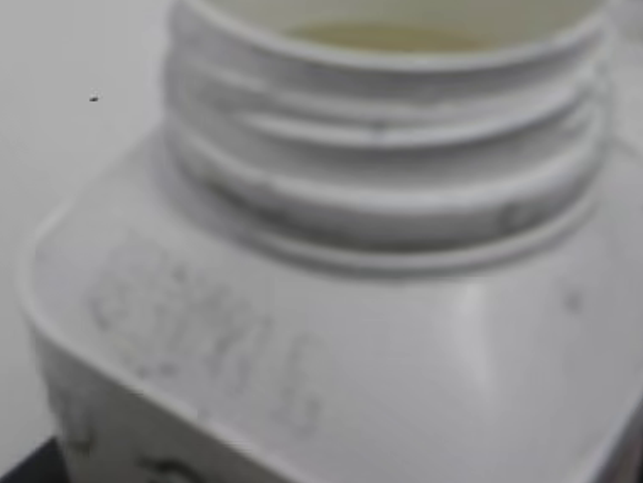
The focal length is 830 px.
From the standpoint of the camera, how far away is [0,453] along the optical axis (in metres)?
0.150

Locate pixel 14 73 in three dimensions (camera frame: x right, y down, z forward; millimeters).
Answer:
(-86, -47, 239)

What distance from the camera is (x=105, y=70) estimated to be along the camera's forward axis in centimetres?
24.7

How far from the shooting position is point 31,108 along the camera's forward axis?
8.96 inches

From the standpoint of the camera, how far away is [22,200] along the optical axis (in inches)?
7.84

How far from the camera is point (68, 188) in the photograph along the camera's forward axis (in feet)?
0.671

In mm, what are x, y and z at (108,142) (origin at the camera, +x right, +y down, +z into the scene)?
(-56, -26, 222)

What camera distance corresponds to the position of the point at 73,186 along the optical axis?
20.5 centimetres

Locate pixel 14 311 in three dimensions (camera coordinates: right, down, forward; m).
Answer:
(-0.062, 0.014, 0.173)

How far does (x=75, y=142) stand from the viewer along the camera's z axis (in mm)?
220

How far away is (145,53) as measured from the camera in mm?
257

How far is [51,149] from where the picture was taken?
0.709 ft
